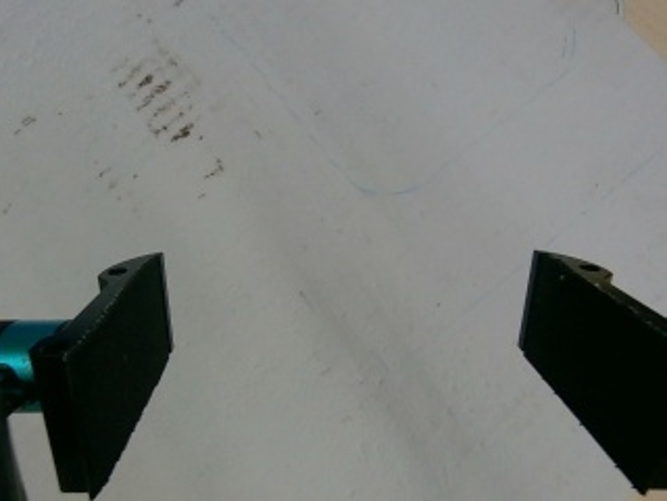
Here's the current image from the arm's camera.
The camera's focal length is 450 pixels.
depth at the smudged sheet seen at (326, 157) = 27.6 centimeters
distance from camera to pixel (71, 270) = 25.9 centimeters
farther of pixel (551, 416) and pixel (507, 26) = pixel (507, 26)
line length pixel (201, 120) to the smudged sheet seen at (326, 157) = 8.3 centimeters
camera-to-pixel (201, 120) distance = 27.9 centimeters
